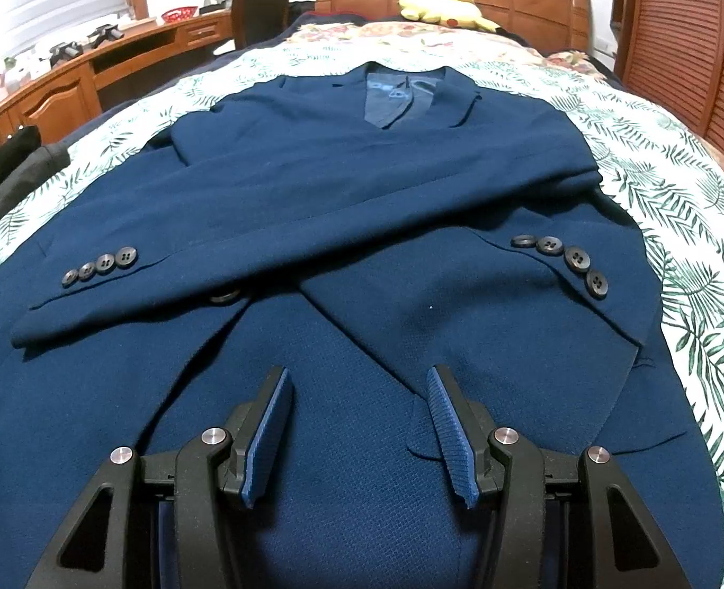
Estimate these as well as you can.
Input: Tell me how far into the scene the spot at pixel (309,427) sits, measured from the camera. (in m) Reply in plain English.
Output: Looks like 0.103 m.
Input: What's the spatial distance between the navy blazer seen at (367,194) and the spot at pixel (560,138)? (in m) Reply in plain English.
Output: The distance is about 0.208 m.
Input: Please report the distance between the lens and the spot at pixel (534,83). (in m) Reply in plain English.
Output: I'd estimate 0.485 m.
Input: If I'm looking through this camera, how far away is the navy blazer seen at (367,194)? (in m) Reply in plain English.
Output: Maybe 0.176 m.
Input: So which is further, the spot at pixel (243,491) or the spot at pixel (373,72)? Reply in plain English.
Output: The spot at pixel (373,72) is further.
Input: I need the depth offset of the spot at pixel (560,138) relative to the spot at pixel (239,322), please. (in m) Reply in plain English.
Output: Just about 0.102 m.
